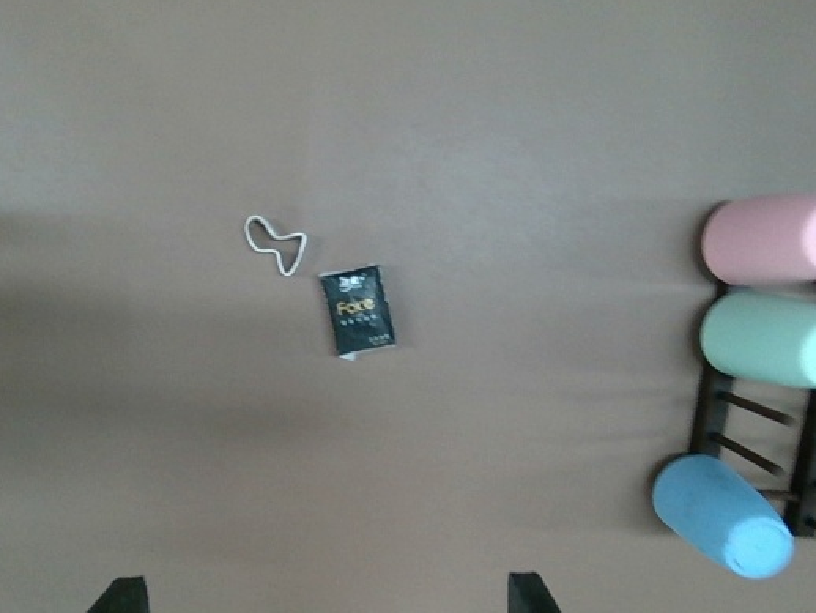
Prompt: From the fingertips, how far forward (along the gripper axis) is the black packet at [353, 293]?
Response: 37.9 centimetres

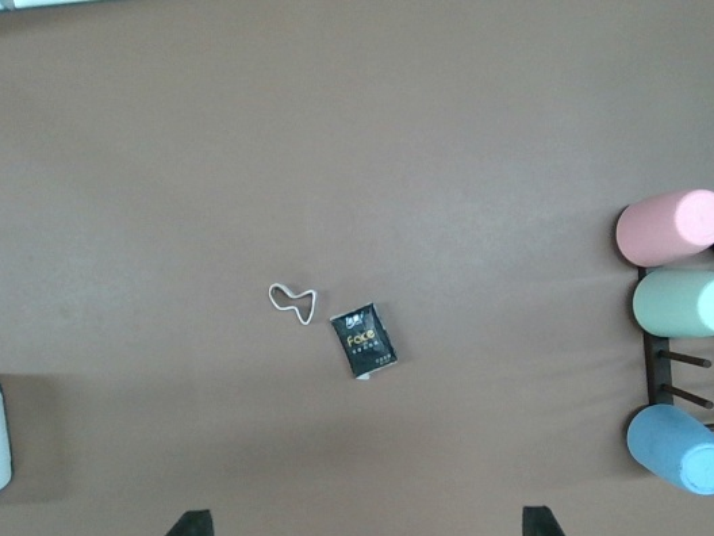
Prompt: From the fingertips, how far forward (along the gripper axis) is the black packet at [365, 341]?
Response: 43.4 centimetres

